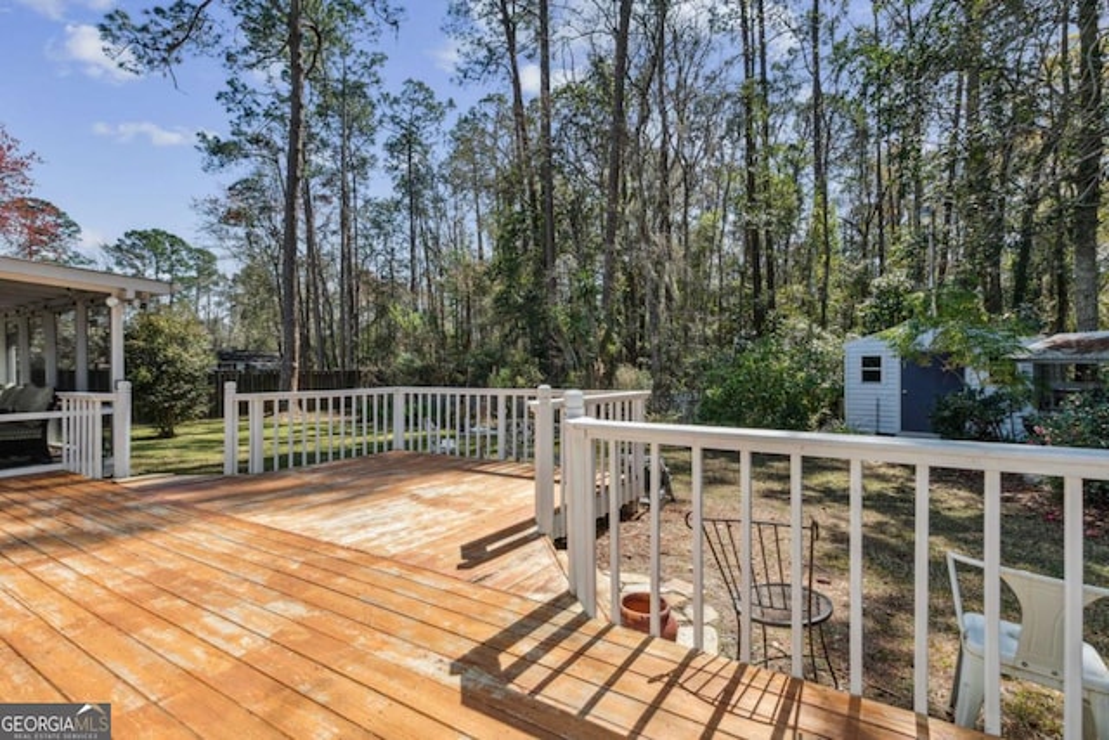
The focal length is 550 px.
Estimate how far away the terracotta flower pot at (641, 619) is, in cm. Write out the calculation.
Edges: (620, 606), (678, 622)
Real size ≈ 28.4 cm
Size in pixels = √((678 − 620)² + (622 − 606)²) = 60 px
Distance = focal length × real size / size in pixels = 550 × 28.4 / 60 = 260.3 cm
